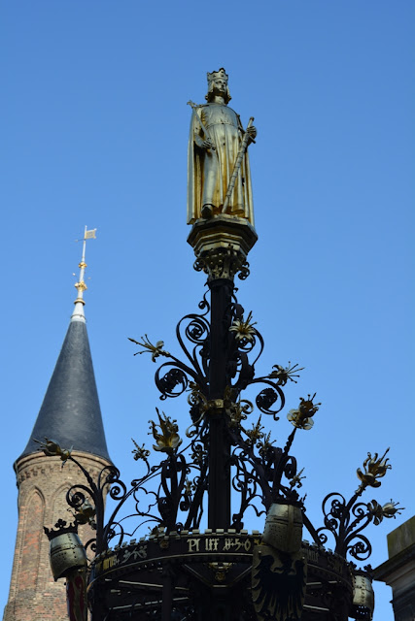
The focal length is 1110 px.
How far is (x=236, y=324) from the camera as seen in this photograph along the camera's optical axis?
11.0m

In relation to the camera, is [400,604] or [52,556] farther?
[400,604]

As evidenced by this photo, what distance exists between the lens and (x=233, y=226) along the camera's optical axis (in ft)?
38.7

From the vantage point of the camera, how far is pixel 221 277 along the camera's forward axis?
1170 centimetres

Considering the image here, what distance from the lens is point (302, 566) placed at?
938 cm

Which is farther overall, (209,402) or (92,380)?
(92,380)

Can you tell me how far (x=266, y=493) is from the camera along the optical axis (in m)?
9.78

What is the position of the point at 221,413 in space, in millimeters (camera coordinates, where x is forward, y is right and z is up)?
(10758, 132, -1002)

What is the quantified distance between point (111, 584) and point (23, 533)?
4860 cm

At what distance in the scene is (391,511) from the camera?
10453mm

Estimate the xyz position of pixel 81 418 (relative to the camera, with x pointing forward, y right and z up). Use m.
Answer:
(56.50, -6.43, -5.51)

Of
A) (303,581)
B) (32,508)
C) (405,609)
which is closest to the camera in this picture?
(303,581)

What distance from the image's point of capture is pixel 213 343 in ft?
37.0

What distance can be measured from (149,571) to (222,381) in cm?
206

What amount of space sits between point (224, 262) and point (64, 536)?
3408mm

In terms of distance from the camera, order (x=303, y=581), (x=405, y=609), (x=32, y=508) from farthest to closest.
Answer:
(x=32, y=508) > (x=405, y=609) > (x=303, y=581)

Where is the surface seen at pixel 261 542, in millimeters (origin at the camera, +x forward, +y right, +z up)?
(9289, 455, -1946)

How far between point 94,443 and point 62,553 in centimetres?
4628

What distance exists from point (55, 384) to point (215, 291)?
1882 inches

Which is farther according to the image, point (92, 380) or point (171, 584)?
point (92, 380)

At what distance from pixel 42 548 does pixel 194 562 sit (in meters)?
48.2

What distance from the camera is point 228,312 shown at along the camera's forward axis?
37.6ft

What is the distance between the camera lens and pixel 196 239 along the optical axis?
11.9 m
